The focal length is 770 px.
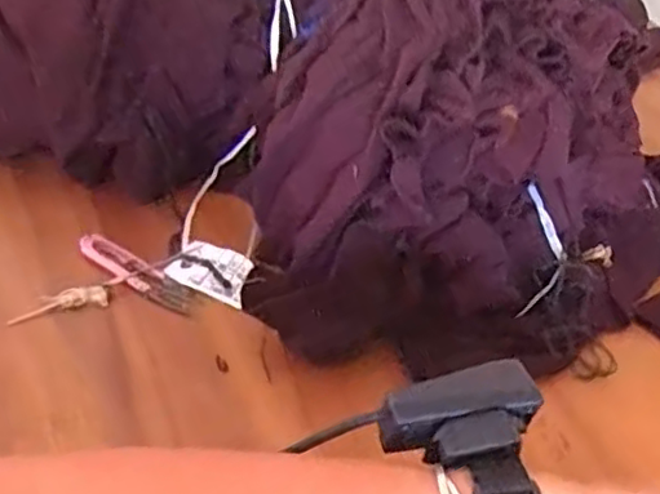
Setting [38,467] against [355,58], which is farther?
[355,58]

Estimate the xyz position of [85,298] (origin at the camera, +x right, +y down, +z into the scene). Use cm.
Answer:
(-15.1, 3.3, 50.1)

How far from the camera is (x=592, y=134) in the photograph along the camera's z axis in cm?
51.3

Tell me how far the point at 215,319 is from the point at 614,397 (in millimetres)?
255

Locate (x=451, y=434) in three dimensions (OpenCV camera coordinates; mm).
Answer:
(50, 77, 310)

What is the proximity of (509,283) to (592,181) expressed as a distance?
10.4 centimetres

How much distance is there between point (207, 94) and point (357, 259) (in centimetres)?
18.9

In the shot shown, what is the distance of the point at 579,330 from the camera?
0.49 meters

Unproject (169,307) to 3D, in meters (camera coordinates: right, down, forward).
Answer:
(-0.101, 0.039, 0.505)

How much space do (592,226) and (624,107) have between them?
86 millimetres

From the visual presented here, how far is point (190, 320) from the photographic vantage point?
1.625 ft

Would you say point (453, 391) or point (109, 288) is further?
point (109, 288)

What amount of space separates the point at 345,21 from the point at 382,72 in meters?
0.06

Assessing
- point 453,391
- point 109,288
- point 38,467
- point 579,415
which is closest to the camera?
point 38,467

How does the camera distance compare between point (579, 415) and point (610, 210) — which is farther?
point (610, 210)

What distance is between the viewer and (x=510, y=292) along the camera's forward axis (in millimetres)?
477

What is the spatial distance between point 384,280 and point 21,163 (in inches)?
11.98

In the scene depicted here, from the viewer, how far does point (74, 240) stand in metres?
0.54

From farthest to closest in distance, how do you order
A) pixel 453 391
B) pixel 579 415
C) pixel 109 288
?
pixel 109 288, pixel 579 415, pixel 453 391

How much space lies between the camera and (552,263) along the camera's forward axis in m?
0.50

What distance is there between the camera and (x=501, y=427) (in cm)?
31.0

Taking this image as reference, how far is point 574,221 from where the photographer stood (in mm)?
511

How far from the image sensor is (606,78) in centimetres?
51.8
